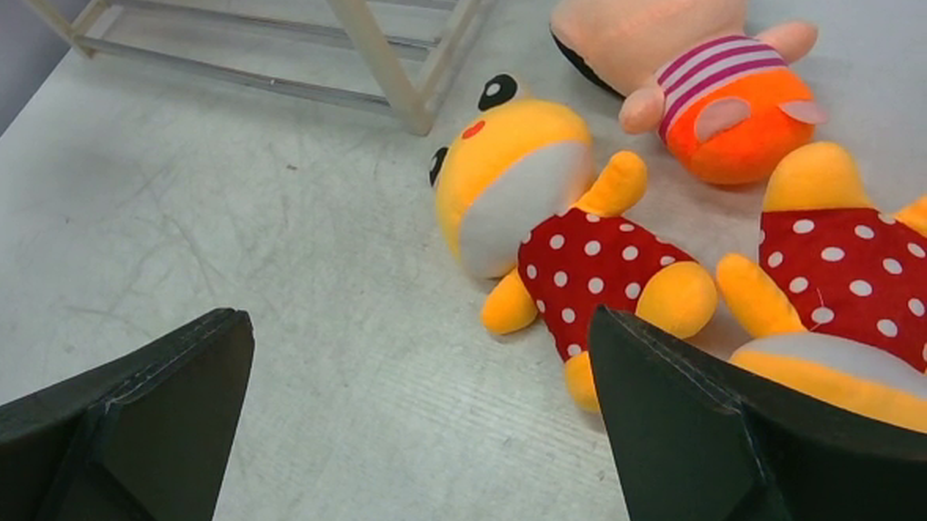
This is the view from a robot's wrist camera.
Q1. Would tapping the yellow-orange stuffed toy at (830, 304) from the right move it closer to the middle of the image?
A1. yes

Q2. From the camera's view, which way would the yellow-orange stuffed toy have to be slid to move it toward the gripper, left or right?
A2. left

